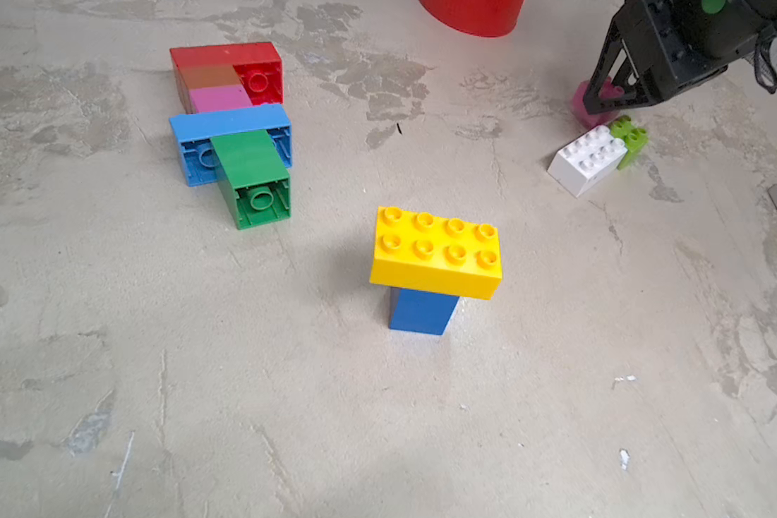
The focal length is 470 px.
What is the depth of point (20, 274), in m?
0.229
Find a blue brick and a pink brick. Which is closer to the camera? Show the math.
Blue brick: at (423, 310), depth ~ 25.1 cm
Pink brick: at (226, 98), depth ~ 28.0 cm
Depths: 25.1 < 28.0
Answer: blue brick
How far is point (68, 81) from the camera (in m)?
0.296
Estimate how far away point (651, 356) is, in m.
0.306
